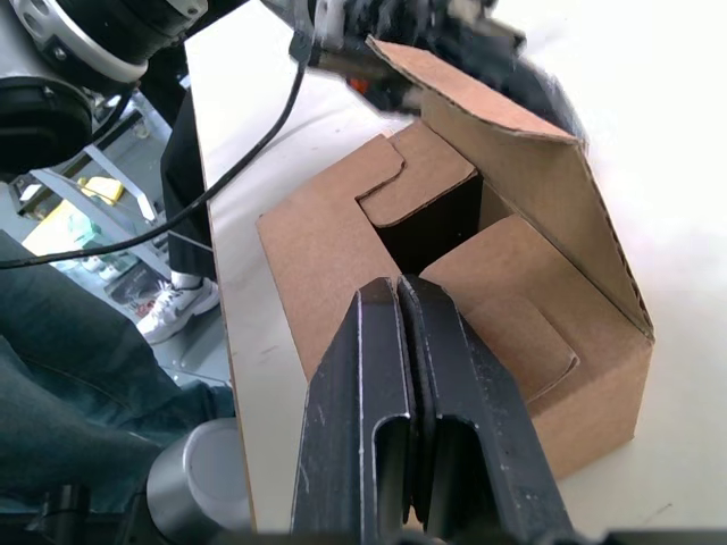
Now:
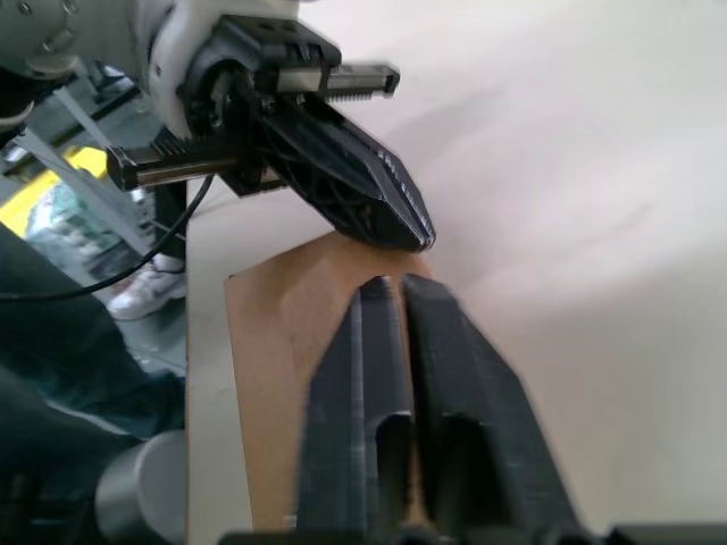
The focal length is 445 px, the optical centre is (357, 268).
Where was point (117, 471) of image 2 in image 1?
[165, 464]
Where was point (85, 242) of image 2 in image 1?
[104, 266]
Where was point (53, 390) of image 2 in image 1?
[89, 409]
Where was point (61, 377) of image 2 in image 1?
[96, 395]
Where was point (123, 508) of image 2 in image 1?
[176, 497]
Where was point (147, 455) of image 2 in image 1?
[193, 444]
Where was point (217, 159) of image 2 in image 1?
moved
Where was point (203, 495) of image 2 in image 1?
[262, 453]
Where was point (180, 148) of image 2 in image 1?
moved
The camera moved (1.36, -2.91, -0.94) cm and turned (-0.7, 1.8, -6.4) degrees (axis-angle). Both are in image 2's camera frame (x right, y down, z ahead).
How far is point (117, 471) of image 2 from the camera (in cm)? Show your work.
Same point in image 1: (165, 464)
Lens distortion: small
Corrected for the turn = (165, 464) rotated by (0.7, -1.8, 6.4) degrees = (129, 437)
Shift in y = 437 - 471 = -34 px
Pixels from centre = 437 - 268 = 169 px
Depth = (focal length * move down - pixels from centre * move ahead) / shift = (445 * (-2.91) - 169 * (-0.94)) / (-34) = (-1294.95 - (-158.86)) / (-34) = -1136.09 / (-34) = 33.4 cm
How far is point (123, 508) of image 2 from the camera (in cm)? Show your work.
Same point in image 1: (176, 497)
Lens distortion: small
Corrected for the turn = (176, 497) rotated by (0.7, -1.8, 6.4) degrees = (136, 471)
Shift in y = 471 - 508 = -37 px
Pixels from centre = 471 - 268 = 203 px
Depth = (focal length * move down - pixels from centre * move ahead) / shift = (445 * (-2.91) - 203 * (-0.94)) / (-37) = (-1294.95 - (-190.82)) / (-37) = -1104.13 / (-37) = 29.8 cm
